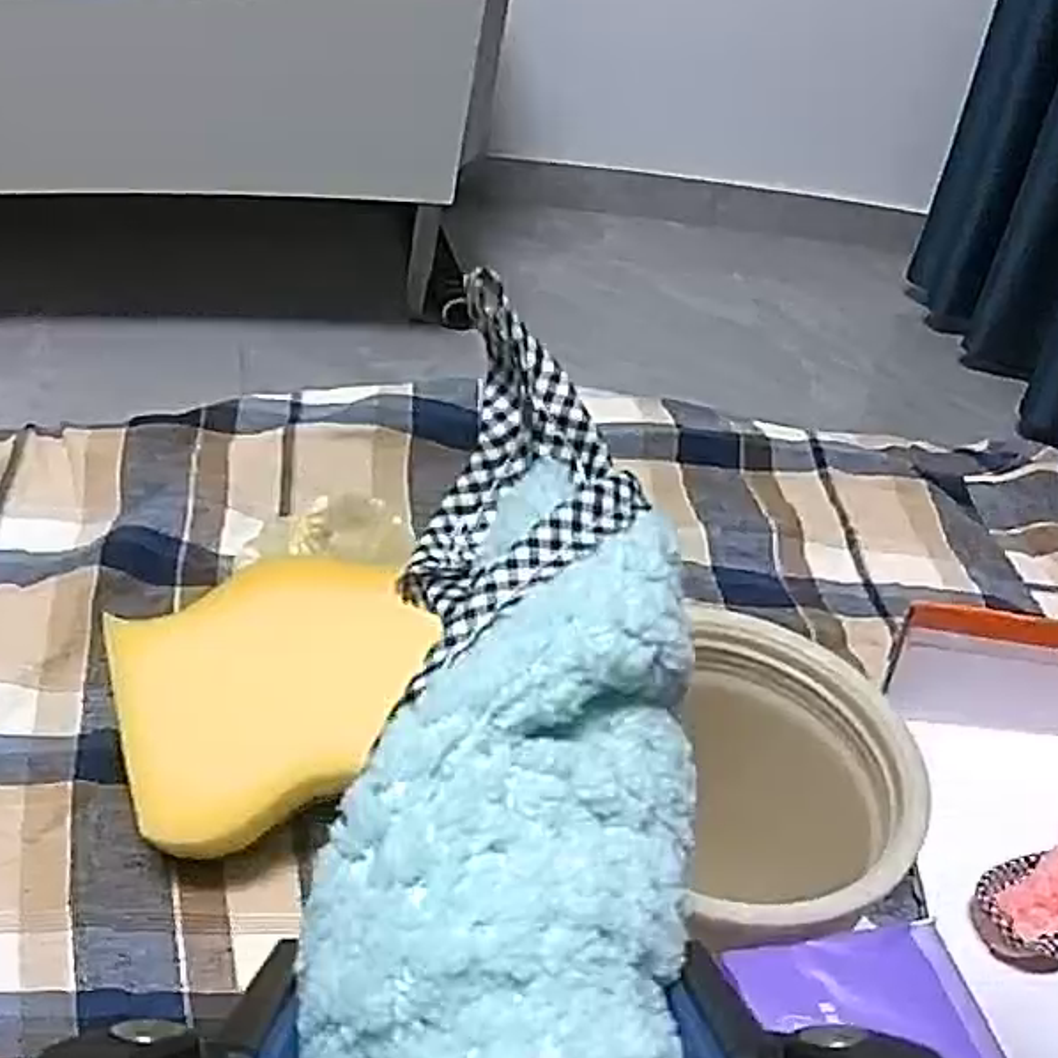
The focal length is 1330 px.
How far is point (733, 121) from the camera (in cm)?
159.2
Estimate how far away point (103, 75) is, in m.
1.005
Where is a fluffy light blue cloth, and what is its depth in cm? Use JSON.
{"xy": [505, 883], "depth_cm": 11.8}
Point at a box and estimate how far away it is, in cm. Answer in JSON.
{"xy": [1027, 689], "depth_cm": 39.9}
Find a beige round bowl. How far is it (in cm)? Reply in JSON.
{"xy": [805, 786], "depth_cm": 27.5}
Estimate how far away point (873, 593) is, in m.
0.466
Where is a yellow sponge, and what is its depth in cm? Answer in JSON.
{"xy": [250, 724], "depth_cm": 31.6}
